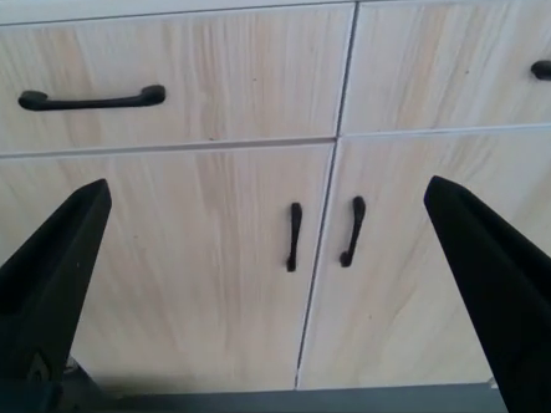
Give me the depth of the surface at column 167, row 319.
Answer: Depth: 63.3 cm.
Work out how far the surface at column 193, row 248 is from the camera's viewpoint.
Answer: Looks like 51.3 cm.
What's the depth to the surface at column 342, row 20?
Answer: Depth: 33.3 cm.
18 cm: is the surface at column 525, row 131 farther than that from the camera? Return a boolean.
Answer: True
